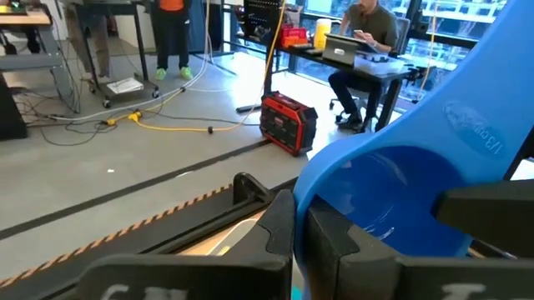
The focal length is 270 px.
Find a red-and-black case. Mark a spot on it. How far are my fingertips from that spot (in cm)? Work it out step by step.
Where the fingertips would meet: pixel (294, 200), depth ≈ 11.0 cm
Red-and-black case: pixel (288, 123), depth ≈ 216.7 cm
Ahead = object depth − fingertip depth = 216.7 − 11.0 = 205.7 cm
Right of the fingertips ≈ 13.9 cm
Down from the fingertips ≈ -25.8 cm
Total distance = √(ahead² + right² + down²) = √(205.7² + 13.9² + (-25.8)²) = 207.8 cm
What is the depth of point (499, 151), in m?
0.096
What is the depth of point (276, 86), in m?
3.479
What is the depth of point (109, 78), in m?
3.077
